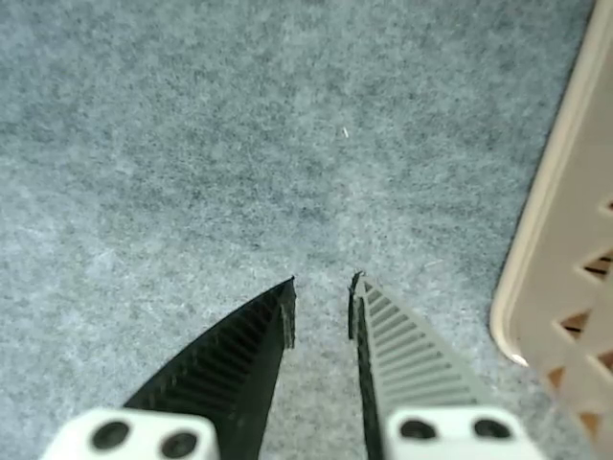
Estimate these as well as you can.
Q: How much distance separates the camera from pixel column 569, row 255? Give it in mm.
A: About 106 millimetres
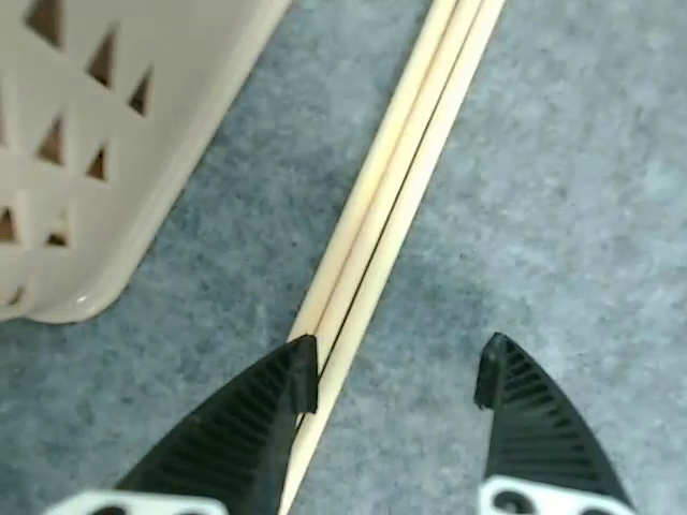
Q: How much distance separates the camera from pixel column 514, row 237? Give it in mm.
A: About 132 millimetres
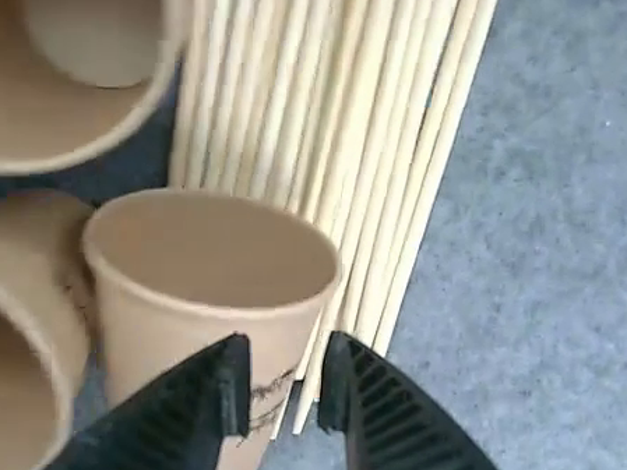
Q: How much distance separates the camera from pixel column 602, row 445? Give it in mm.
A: About 266 millimetres
